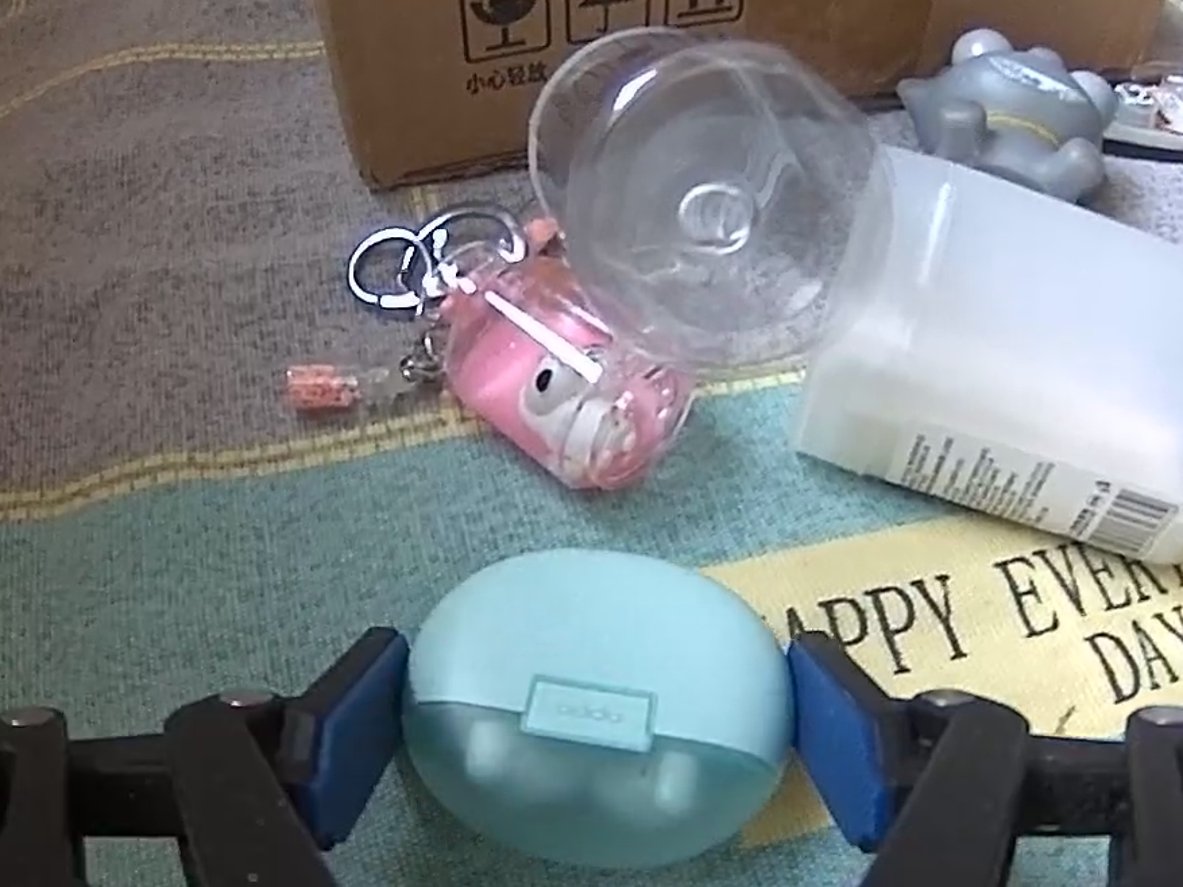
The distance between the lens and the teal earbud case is 13 cm.
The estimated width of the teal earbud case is 5 cm.
